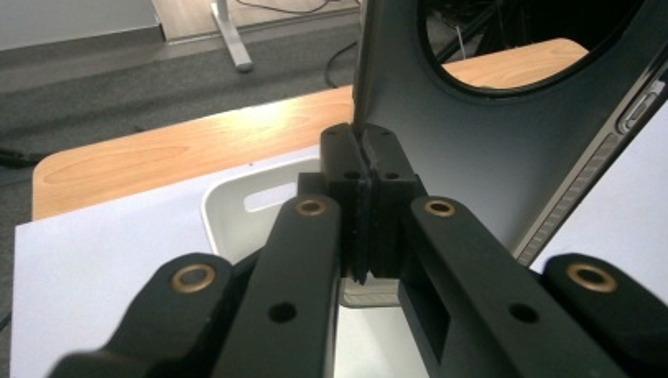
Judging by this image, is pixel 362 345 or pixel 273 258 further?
pixel 362 345

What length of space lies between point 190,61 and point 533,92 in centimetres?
156.8

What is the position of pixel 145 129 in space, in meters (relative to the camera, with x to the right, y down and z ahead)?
(-0.652, -0.208, 1.224)

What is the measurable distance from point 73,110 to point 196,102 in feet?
1.363

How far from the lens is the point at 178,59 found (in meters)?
1.458

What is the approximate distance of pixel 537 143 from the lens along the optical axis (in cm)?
14.2

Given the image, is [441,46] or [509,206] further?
[441,46]

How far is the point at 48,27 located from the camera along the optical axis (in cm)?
126.9

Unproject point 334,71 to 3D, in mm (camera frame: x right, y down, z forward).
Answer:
(4, -503, 1524)

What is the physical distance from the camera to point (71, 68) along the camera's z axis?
1.355 m

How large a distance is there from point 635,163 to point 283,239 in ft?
1.663

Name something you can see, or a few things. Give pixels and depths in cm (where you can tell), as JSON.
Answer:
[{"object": "phone case", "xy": [491, 153], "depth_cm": 14.7}, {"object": "white bin", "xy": [254, 202]}]

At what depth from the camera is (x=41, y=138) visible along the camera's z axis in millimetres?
1152

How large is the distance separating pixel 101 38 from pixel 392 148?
1670 mm

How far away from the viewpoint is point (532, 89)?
12.4cm

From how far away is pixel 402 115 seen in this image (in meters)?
0.128

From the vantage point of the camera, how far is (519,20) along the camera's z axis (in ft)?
4.329

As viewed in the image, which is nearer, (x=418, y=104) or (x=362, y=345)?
(x=418, y=104)
